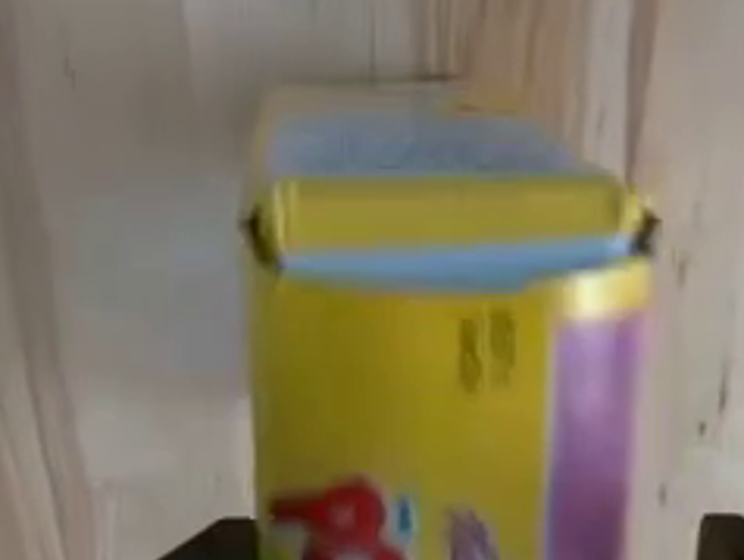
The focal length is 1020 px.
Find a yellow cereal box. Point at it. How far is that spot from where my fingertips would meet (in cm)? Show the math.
Where the fingertips would meet: at (494, 556), depth ≈ 10.9 cm
Yellow cereal box: at (439, 480), depth ≈ 9.8 cm
Ahead = object depth − fingertip depth = 9.8 − 10.9 = -1.1 cm
Right of the fingertips ≈ -0.6 cm
Down from the fingertips ≈ -0.9 cm
Distance = √(ahead² + right² + down²) = √((-1.1)² + (-0.6)² + (-0.9)²) = 1.5 cm
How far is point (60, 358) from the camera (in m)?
0.223
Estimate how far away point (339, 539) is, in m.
0.100
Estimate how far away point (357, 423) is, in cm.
9.7
